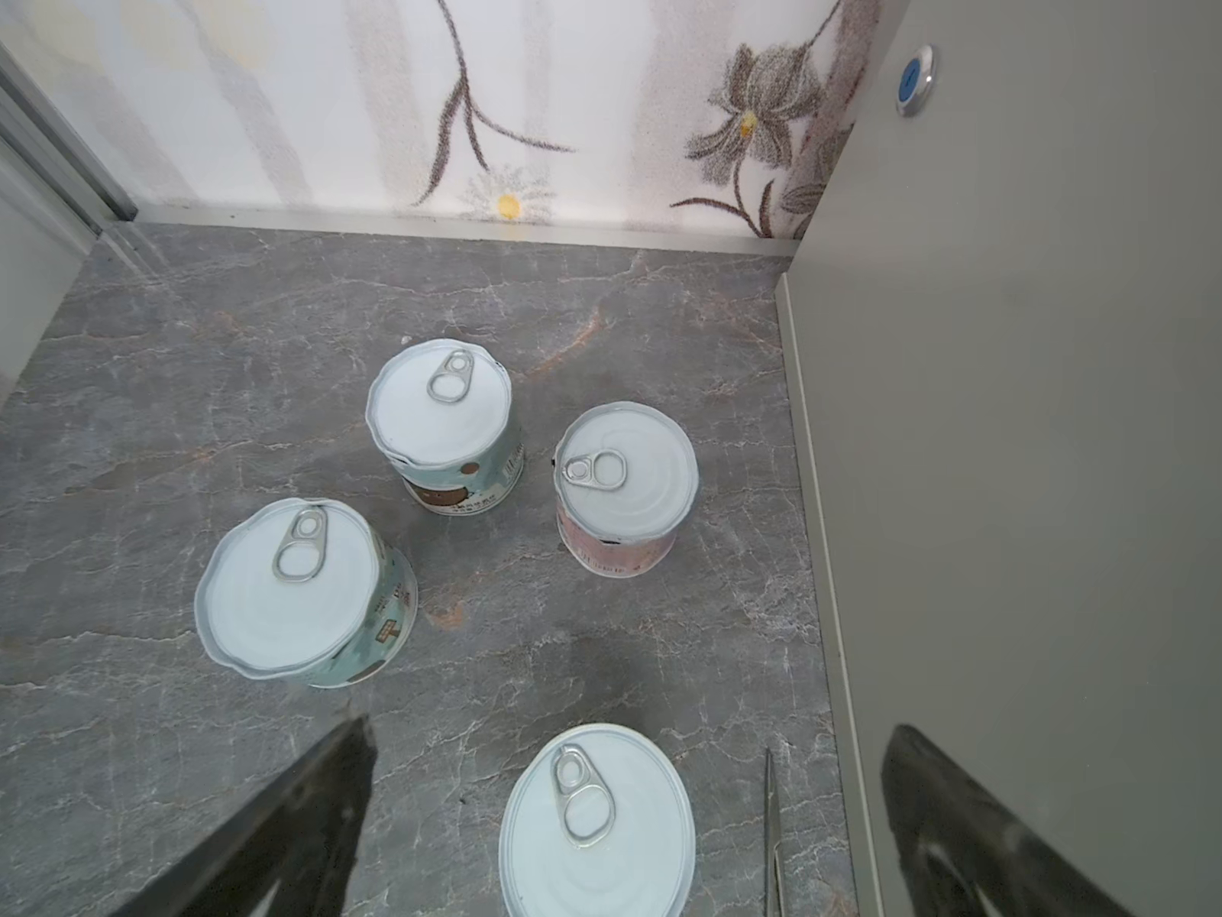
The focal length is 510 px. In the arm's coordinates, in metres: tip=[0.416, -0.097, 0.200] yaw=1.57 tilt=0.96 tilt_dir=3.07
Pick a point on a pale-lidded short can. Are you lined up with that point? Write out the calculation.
Pale-lidded short can: at (596, 834)
Going straight down, the gripper lands at: (589, 746)
Error right in the picture ≈ 0.003 m
Error up in the picture ≈ -0.028 m
Picture right, in the arm's axes = (cos(yaw), sin(yaw)) = (cos(1.57), sin(1.57)) = (0.001, 1.000)
Picture up, in the arm's axes = (-sin(yaw), cos(yaw)) = (-1.000, 0.001)
Move = error right × picture right + error up × picture up = 0.003 × (0.001, 1.000) + (-0.028) × (-1.000, 0.001) = (0.028, 0.003) m
Target = tip + move = (0.416, -0.097) + (0.028, 0.003) = (0.444, -0.094) m
Length of the move = √(0.028² + 0.003²) = 0.028 m
Lined up (within 0.02 m)? 0.028 ≥ 0.02, so no
